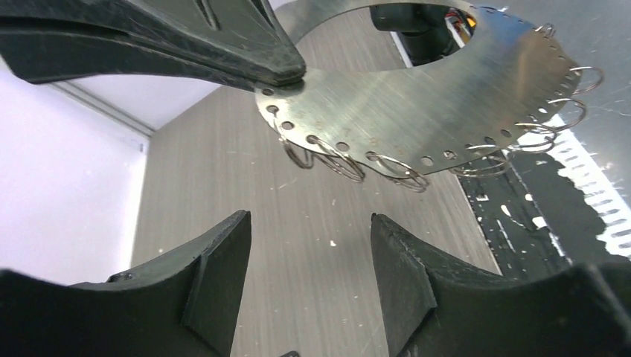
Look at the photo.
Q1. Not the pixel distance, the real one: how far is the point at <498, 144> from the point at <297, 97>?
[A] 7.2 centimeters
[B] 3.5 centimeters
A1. A

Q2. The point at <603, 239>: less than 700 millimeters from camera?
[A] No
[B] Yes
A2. B

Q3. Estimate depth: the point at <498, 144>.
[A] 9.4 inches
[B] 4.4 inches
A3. B

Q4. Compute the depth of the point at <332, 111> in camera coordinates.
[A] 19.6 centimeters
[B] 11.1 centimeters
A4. B

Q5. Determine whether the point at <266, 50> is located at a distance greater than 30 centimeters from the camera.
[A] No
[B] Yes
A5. A

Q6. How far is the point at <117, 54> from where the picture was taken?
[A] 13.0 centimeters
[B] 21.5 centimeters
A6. A

